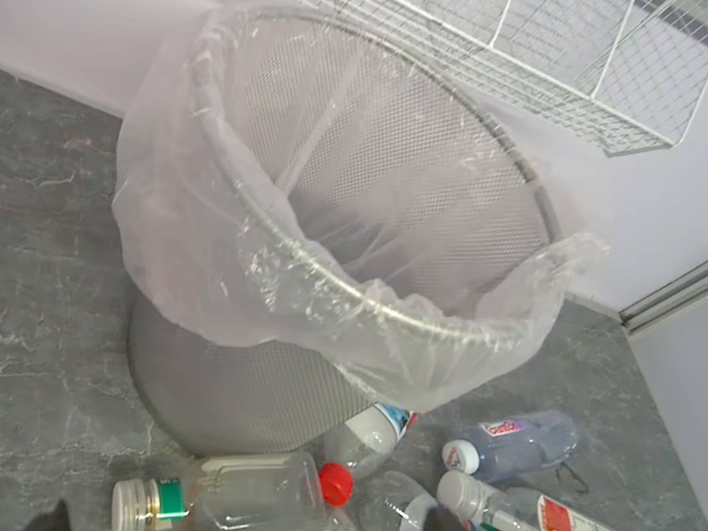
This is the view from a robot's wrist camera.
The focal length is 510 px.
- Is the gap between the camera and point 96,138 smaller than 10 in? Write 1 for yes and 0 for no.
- 0
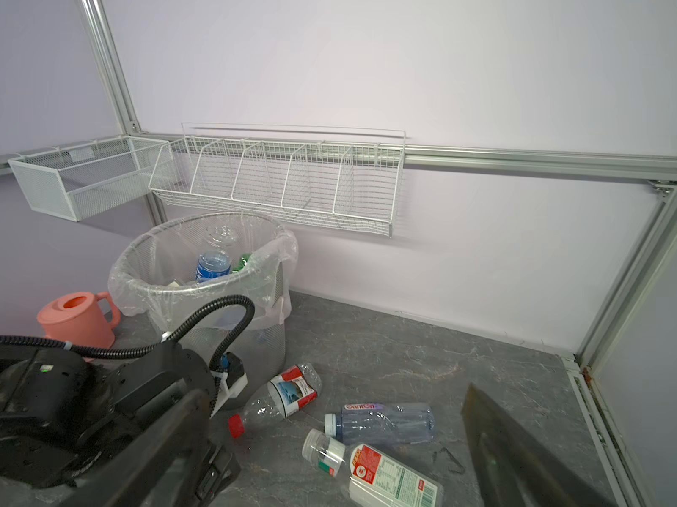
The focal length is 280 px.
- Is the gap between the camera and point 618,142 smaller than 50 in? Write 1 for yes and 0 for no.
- 1
